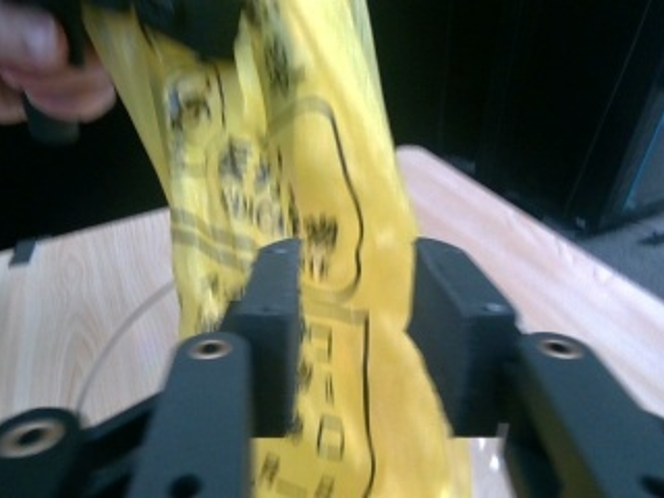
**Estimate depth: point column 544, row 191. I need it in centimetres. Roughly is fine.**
145 centimetres

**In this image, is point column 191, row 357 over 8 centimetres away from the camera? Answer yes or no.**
no

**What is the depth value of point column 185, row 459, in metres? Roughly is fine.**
0.05 metres

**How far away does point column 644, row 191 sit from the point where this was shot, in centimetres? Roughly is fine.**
144 centimetres

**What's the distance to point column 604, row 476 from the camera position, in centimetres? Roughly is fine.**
5 centimetres

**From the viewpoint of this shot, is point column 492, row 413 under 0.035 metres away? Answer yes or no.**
no

